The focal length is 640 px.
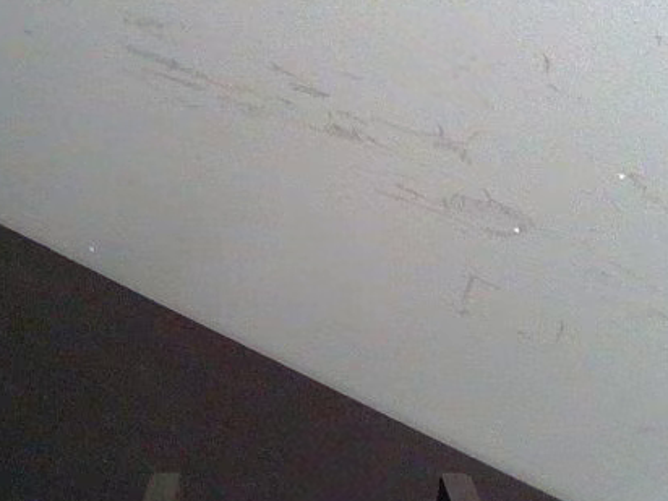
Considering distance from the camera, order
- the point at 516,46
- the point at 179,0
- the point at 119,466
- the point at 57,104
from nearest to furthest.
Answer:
the point at 119,466 → the point at 516,46 → the point at 179,0 → the point at 57,104

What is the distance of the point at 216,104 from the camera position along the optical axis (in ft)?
1.342

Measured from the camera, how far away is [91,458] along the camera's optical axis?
0.986ft

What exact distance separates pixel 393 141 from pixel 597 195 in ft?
0.392

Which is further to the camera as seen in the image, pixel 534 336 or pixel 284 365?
pixel 284 365

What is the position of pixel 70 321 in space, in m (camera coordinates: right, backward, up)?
(-0.165, -0.385, -0.045)

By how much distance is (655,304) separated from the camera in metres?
0.386

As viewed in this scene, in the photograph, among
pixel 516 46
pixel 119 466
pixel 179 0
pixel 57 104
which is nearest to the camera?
pixel 119 466

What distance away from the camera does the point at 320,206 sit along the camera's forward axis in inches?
16.29

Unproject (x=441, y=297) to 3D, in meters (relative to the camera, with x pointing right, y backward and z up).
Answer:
(0.068, -0.414, -0.030)

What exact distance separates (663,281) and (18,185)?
0.434m

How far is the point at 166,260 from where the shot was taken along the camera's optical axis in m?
0.449

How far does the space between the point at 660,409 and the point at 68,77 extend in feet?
1.436

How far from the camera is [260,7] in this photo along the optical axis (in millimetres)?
387

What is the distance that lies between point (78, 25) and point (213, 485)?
30.4 cm

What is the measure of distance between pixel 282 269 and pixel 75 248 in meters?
0.162

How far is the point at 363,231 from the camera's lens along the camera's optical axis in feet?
1.353

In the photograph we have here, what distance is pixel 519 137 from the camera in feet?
1.235

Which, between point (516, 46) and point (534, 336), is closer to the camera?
point (516, 46)

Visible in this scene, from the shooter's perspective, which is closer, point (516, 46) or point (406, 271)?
point (516, 46)

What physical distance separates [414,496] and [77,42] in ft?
1.172

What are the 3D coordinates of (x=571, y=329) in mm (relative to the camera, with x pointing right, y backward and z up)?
(145, -402, -49)

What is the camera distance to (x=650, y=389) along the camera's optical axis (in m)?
0.402
